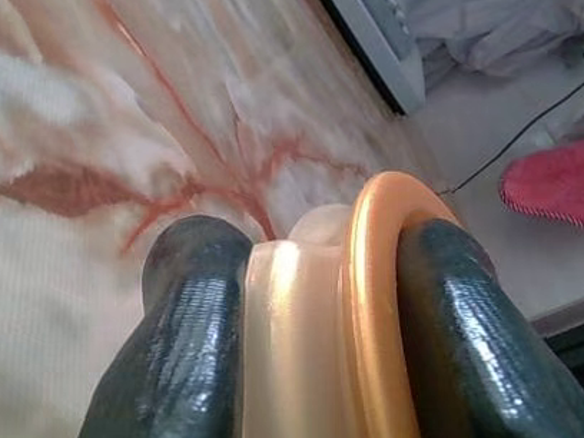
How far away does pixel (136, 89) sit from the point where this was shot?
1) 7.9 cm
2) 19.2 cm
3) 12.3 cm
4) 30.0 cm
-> 2)
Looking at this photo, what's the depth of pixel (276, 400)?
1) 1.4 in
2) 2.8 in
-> 2)
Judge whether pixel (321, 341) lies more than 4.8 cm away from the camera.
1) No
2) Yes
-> 2)
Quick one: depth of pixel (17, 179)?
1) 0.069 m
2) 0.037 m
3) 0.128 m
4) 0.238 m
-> 3)
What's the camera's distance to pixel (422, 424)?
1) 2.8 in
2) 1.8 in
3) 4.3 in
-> 1)
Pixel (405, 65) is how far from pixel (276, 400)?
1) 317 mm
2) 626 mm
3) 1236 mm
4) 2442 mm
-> 2)
